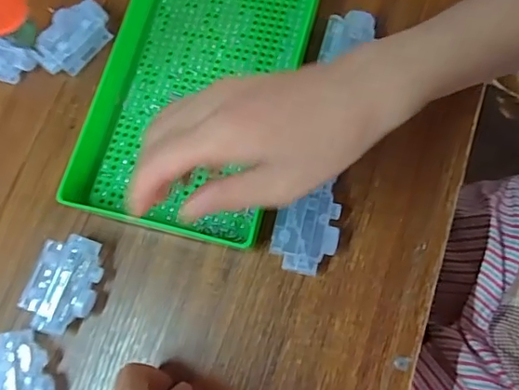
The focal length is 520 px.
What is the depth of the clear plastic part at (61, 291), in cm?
38.1
